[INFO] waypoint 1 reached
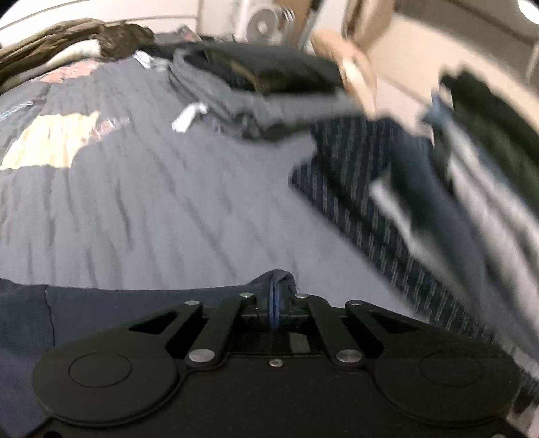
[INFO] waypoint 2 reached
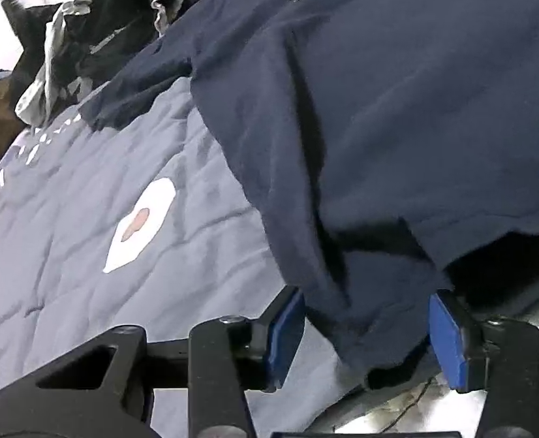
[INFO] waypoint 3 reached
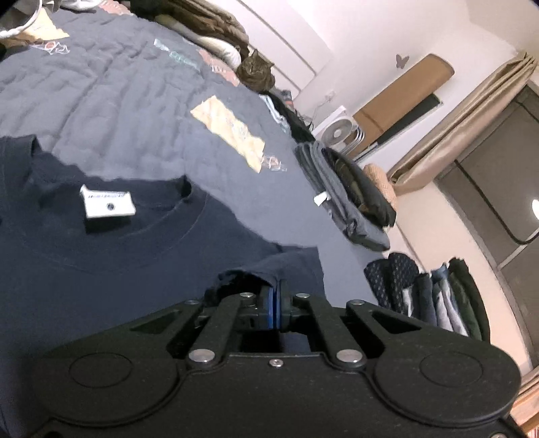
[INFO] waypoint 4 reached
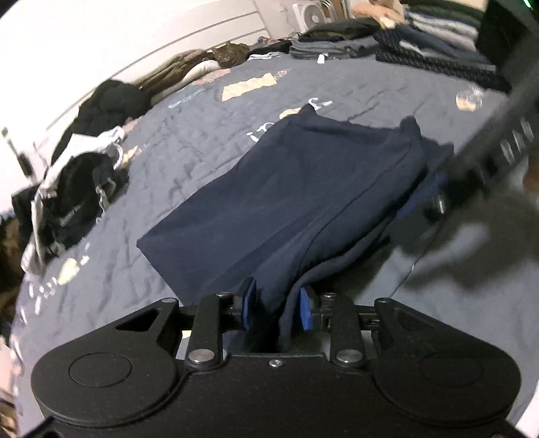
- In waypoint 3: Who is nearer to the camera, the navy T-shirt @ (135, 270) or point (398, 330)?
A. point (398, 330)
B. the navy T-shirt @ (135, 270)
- A
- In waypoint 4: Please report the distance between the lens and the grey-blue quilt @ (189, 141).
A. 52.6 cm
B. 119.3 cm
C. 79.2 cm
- A
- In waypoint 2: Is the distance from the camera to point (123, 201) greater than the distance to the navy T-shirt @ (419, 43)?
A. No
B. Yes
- B
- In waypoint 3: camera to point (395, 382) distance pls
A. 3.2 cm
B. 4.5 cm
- B
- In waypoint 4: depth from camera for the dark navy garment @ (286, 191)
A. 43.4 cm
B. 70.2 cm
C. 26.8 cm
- C
